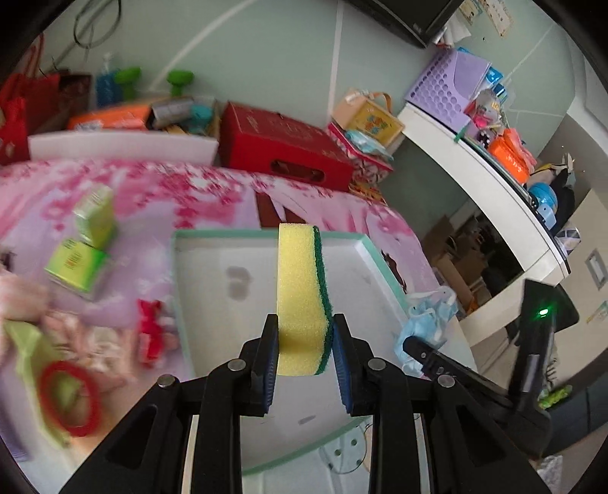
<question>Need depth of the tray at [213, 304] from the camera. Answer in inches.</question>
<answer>Approximately 8.5 inches.</answer>
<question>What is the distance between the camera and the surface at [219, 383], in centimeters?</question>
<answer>Approximately 6.6 centimeters.</answer>
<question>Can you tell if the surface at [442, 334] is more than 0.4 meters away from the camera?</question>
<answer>No.</answer>
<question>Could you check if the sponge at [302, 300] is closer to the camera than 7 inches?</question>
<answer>Yes.</answer>
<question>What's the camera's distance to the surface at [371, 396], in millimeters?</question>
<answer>Approximately 67 millimeters.</answer>
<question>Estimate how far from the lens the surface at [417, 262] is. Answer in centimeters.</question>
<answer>Approximately 46.9 centimeters.</answer>
